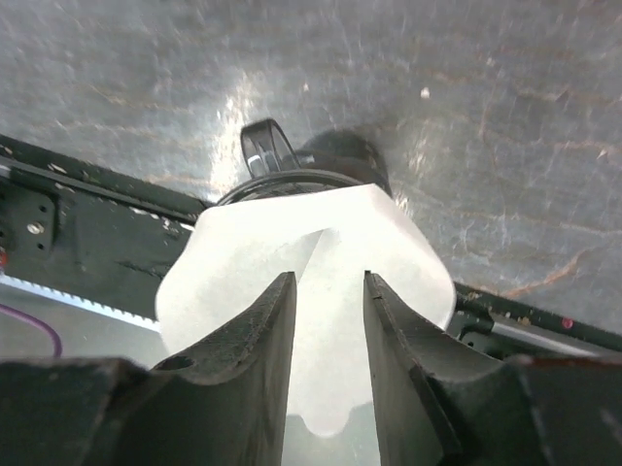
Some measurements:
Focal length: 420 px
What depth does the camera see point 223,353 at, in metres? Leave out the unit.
0.081
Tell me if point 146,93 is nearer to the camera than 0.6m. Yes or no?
yes
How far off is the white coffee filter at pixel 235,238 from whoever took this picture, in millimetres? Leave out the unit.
149
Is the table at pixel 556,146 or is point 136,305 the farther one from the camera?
point 136,305
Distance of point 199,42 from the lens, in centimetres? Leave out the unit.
34.8
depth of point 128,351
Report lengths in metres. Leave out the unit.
0.465
